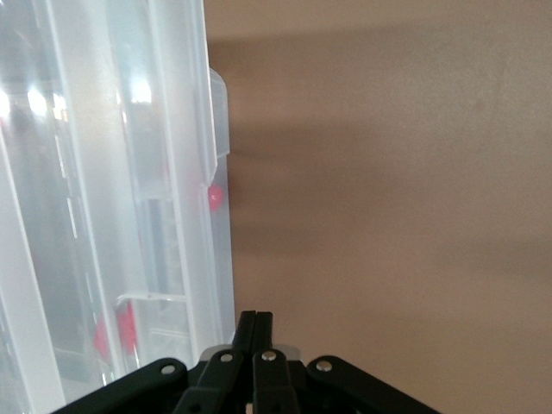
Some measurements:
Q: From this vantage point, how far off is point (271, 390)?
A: Approx. 93 mm.
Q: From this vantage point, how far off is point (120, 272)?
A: Approx. 259 mm.
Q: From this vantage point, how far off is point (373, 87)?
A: Approx. 262 mm.
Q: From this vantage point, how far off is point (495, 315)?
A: Approx. 287 mm.
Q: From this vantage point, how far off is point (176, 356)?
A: Approx. 264 mm.
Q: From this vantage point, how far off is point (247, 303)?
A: Approx. 338 mm.
